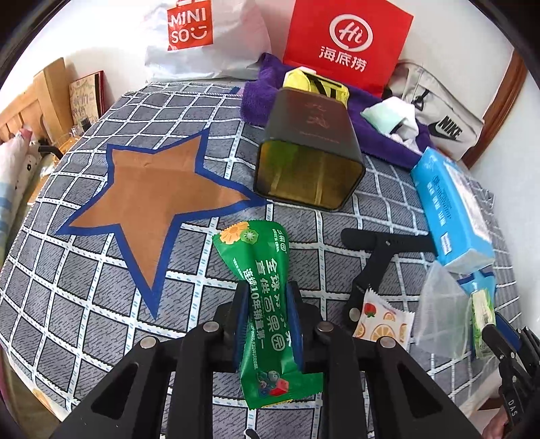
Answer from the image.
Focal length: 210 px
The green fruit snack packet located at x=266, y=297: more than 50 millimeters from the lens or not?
yes
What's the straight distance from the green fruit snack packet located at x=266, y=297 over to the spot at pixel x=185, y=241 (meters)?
About 0.075 meters, straight-line.
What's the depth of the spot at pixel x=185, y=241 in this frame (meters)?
About 0.146 meters from the camera.
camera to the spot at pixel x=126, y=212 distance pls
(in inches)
It's 5.8 inches away.
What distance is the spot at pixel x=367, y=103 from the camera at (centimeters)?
33.6 centimeters, roughly.
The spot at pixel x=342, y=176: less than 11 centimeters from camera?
no
